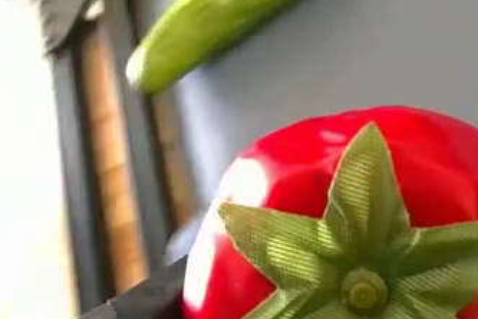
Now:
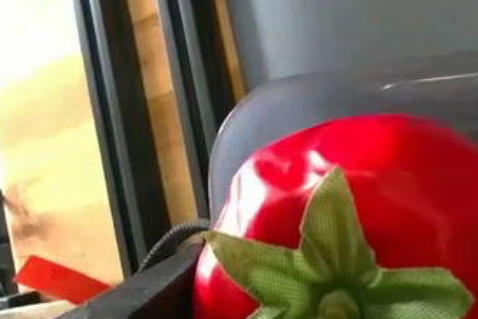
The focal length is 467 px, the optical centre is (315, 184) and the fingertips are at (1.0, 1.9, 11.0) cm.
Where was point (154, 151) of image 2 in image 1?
[113, 269]
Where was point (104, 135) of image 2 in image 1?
[71, 258]
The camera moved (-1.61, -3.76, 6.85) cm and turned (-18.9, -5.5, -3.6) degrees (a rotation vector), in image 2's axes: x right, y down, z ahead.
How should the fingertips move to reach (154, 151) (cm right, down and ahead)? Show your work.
In image 1: (113, 269)
Lens distortion: small
With the camera's turn undone = (113, 269) rotated by (18.9, 5.5, 3.6) degrees = (165, 102)
Disparity in y = 102 - 151 = -49 px
Pixels from centre = 102 - 184 = -82 px
Depth = (focal length * move down - pixels from centre * move ahead) / disparity = (467 * (-3.76) - (-82) * 6.85) / (-49) = (-1755.92 - (-561.7)) / (-49) = -1194.22 / (-49) = 24.4 cm
Right of the camera = (x - centre x) * depth / focal length = (154 - 315) * 24.4 / 467 = -8.4 cm
Down from the camera = (y - centre y) * depth / focal length = (151 - 184) * 24.4 / 467 = -1.7 cm
From the fingertips = (right, down, depth) - fingertips = (-8.4, -1.7, 24.4) - (1.0, 1.9, 11.0) = (-9.4, -3.6, 13.4) cm
Would closing now pinch that exact spot? no
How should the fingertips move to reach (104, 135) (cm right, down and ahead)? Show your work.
In image 1: (71, 258)
Lens distortion: small
With the camera's turn undone = (71, 258) rotated by (18.9, 5.5, 3.6) degrees = (125, 89)
Disparity in y = 89 - 135 = -46 px
Pixels from centre = 89 - 184 = -95 px
Depth = (focal length * move down - pixels from centre * move ahead) / disparity = (467 * (-3.76) - (-95) * 6.85) / (-46) = (-1755.92 - (-650.75)) / (-46) = -1105.17 / (-46) = 24.0 cm
Right of the camera = (x - centre x) * depth / focal length = (104 - 315) * 24.0 / 467 = -10.8 cm
Down from the camera = (y - centre y) * depth / focal length = (135 - 184) * 24.0 / 467 = -2.5 cm
From the fingertips = (right, down, depth) - fingertips = (-10.8, -2.5, 24.0) - (1.0, 1.9, 11.0) = (-11.8, -4.4, 13.0) cm
Would closing now pinch that exact spot? no
